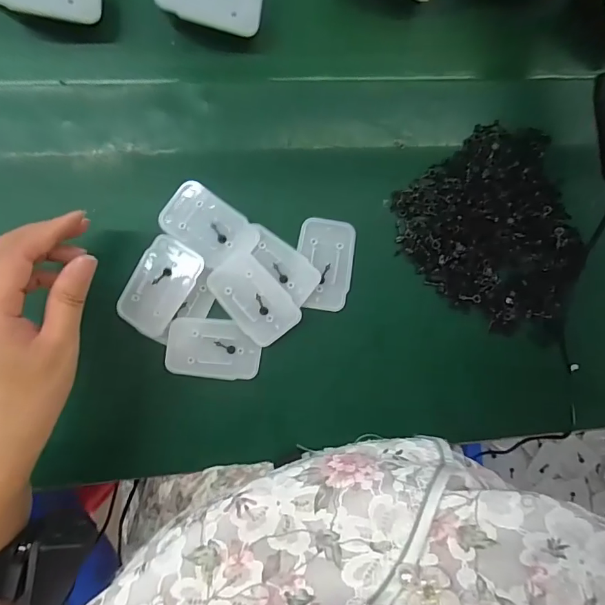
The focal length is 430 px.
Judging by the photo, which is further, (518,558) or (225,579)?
(225,579)

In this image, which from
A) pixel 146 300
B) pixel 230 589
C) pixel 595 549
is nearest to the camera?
pixel 595 549

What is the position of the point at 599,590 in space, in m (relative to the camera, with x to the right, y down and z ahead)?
(0.111, 0.107, 0.164)

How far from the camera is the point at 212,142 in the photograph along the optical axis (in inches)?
12.63

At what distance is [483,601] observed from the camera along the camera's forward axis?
18.6cm

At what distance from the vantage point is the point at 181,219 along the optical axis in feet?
1.053

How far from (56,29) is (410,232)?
29.5 cm

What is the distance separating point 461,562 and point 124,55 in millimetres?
376

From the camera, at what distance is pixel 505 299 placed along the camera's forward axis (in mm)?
356

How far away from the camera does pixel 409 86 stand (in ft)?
1.084

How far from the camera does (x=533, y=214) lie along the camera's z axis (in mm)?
342

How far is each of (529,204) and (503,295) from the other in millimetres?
76

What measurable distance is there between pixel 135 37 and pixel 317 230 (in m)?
0.194

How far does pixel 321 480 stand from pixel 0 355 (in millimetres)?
181

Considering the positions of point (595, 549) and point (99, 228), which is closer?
point (595, 549)

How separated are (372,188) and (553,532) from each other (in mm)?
244

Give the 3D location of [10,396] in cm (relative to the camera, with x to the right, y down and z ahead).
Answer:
(-15.3, 4.9, 23.4)

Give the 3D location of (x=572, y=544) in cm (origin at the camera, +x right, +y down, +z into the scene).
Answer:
(10.9, 9.7, 17.7)

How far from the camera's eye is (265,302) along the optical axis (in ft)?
1.078

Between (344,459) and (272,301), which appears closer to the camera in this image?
(344,459)

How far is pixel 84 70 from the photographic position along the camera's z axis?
31.0 centimetres

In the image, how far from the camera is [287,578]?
21.1 centimetres

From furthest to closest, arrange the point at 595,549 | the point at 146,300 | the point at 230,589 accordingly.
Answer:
the point at 146,300
the point at 230,589
the point at 595,549
